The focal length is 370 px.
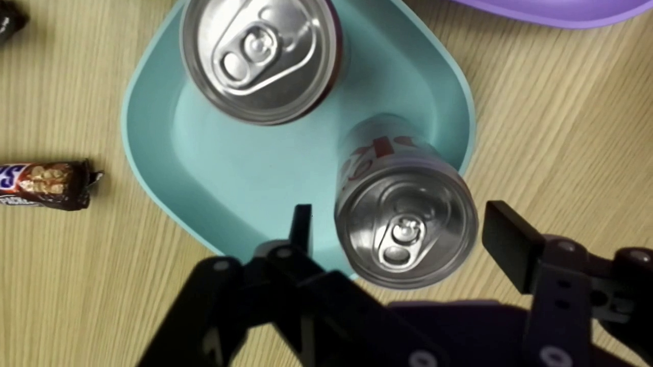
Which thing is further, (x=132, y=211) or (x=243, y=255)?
(x=132, y=211)

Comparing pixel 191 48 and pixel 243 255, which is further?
pixel 243 255

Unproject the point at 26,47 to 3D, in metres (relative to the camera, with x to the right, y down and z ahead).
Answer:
(-0.200, -0.087, 0.245)

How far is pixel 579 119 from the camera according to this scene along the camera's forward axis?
0.752 ft

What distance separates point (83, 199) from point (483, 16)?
28.2 cm

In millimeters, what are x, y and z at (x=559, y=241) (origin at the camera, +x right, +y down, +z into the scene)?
(74, 20, 121)

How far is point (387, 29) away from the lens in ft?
0.708

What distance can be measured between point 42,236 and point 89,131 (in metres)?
0.102

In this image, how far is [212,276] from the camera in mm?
105

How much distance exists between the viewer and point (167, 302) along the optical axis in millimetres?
300

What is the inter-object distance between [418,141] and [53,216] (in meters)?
0.280

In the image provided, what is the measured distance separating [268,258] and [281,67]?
65 millimetres

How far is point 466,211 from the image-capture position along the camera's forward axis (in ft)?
0.464

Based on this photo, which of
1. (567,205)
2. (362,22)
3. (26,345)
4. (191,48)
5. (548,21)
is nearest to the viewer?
(191,48)

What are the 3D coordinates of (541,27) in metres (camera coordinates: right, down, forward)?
(0.122, -0.088, 0.215)

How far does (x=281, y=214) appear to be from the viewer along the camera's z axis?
265 millimetres

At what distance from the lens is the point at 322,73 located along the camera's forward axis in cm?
12.9

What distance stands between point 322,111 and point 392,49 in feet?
0.185

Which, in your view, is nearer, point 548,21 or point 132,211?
point 548,21

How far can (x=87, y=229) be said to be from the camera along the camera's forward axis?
0.285m

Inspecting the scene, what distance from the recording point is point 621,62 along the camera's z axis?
0.218 metres

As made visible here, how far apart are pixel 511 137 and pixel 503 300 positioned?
0.399 feet

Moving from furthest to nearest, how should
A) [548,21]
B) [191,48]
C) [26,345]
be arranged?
[26,345]
[548,21]
[191,48]
